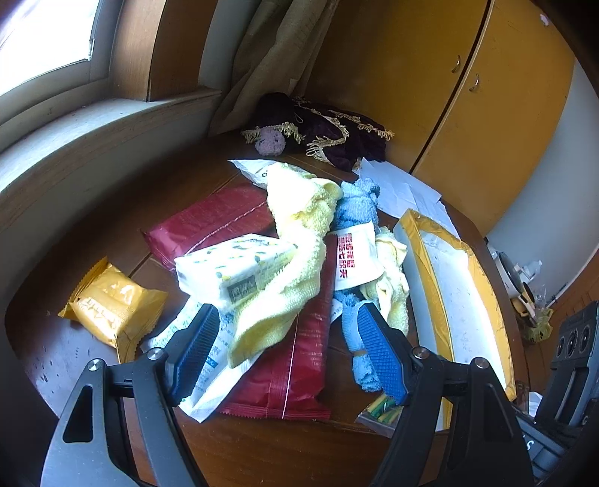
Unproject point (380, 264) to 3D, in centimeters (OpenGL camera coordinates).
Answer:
(8.1, -1.6, -19.0)

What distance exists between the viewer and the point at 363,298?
0.192m

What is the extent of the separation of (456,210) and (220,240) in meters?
0.750

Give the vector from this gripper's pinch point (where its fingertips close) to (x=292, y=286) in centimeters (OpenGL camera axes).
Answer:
(0.3, 1.1, -0.7)

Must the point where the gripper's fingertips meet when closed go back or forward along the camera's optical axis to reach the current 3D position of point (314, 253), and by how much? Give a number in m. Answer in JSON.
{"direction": "forward", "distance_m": 0.025}

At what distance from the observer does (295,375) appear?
129 mm

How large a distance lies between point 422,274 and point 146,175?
364mm

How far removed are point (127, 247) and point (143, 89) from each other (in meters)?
0.195

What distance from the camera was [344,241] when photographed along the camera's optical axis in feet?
0.744

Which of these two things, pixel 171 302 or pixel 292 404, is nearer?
pixel 292 404

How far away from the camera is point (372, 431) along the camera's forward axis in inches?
5.06

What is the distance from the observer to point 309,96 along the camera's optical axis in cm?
57.7

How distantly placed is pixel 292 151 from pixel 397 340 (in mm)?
406

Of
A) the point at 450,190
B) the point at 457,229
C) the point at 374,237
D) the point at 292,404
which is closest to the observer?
the point at 292,404

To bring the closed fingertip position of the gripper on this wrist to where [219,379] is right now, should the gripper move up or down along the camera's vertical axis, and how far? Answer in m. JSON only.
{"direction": "down", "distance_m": 0.042}

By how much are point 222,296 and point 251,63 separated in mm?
413

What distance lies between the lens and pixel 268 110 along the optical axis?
1.238 ft

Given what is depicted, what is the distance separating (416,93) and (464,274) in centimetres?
50.9

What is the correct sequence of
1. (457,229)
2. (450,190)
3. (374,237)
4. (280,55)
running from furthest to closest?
(450,190)
(457,229)
(280,55)
(374,237)

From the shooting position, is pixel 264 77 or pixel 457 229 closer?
pixel 264 77

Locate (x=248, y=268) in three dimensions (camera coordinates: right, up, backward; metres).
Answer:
(-0.022, -0.012, -0.128)

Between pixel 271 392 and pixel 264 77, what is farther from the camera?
pixel 264 77

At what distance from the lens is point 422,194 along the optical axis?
0.541m

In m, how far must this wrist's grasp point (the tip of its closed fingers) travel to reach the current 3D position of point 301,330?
0.034

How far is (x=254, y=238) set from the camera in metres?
0.160

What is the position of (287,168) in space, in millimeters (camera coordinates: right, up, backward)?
(0, 78, -222)

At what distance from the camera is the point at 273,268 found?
140mm
